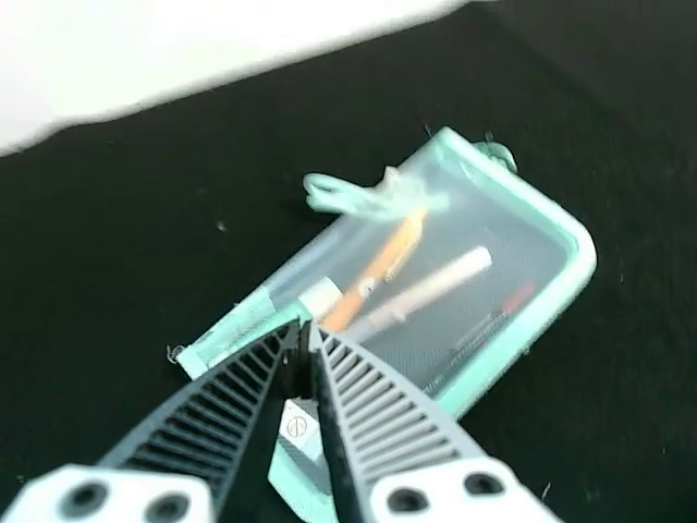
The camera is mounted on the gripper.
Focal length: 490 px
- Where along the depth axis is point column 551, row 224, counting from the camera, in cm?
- Depth: 29.5 cm.
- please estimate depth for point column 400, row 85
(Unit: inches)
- About 15.5 in.
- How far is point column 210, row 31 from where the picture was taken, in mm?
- Depth: 436 mm.
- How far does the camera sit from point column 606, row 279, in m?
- The camera is 0.280 m from point column 606, row 279.
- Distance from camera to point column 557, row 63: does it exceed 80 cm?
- No.
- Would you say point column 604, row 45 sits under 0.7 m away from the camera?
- Yes.
